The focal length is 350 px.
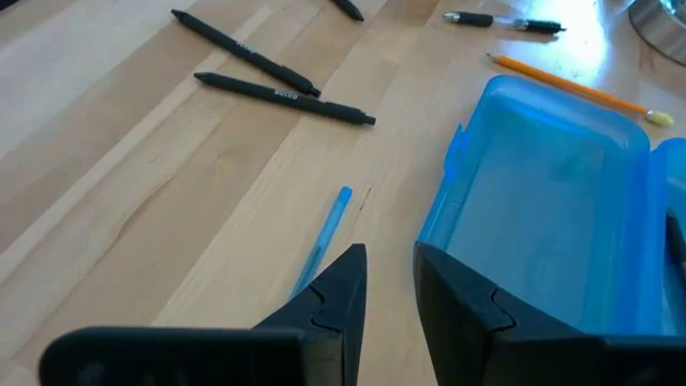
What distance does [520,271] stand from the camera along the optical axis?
9.78 inches

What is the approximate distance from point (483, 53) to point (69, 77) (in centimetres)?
36.4

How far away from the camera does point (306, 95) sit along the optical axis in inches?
11.22

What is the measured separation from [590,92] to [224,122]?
1.165 feet

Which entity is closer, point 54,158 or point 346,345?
point 346,345

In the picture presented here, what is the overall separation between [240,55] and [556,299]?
1.009 feet

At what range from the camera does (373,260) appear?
233 millimetres

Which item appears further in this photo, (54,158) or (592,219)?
(592,219)

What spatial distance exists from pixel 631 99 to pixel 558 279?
0.250 metres

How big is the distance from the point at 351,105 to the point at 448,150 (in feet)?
0.291

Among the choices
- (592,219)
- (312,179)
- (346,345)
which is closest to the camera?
(346,345)

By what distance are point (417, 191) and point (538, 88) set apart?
159 mm

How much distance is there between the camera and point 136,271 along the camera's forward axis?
0.201m

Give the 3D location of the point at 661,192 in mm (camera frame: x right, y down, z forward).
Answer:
(242, -4, 263)

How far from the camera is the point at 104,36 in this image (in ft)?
0.894

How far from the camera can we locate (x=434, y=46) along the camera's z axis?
0.343 metres

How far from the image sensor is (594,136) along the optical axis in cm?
31.8

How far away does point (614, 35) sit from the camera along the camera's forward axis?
16.37 inches

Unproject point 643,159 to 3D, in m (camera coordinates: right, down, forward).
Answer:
(0.252, -0.032, 0.290)

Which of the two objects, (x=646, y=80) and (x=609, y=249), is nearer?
(x=609, y=249)

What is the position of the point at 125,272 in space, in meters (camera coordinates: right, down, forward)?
(-0.128, 0.044, 0.200)

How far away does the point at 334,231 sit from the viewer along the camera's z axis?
0.237 metres

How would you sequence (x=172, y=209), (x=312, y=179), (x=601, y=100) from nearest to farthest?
(x=172, y=209) → (x=312, y=179) → (x=601, y=100)
